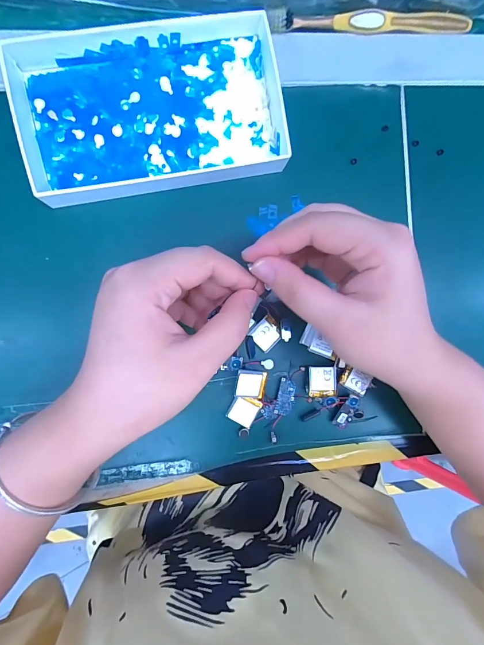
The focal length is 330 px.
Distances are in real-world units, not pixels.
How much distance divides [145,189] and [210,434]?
19.0cm

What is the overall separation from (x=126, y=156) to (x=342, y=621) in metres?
0.330

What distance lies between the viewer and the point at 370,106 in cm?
26.8

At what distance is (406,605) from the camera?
18.8 centimetres

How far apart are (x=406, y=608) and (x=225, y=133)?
323mm

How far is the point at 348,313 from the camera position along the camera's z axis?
0.169 metres

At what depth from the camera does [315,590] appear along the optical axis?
8.25 inches

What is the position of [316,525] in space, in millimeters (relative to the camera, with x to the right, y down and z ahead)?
(54, 147, 241)

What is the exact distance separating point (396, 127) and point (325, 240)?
17.7 centimetres

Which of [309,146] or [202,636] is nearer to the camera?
[202,636]

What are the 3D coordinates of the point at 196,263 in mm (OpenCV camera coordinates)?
(-22, -29, 166)

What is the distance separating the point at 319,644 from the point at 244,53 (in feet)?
1.250

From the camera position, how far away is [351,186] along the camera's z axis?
0.274m

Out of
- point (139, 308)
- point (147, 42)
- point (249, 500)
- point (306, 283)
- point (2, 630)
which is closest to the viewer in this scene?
point (139, 308)

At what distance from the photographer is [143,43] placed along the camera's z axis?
0.766 feet

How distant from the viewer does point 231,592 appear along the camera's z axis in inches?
8.18

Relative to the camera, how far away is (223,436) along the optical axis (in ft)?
0.852

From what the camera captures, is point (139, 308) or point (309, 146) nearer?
point (139, 308)

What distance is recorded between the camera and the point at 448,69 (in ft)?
0.916

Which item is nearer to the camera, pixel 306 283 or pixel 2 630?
pixel 306 283

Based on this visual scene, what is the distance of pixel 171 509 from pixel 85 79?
1.183ft

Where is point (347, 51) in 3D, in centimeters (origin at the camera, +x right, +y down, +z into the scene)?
(8.3, -21.2, 26.4)

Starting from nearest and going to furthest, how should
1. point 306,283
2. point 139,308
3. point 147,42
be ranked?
point 139,308, point 306,283, point 147,42
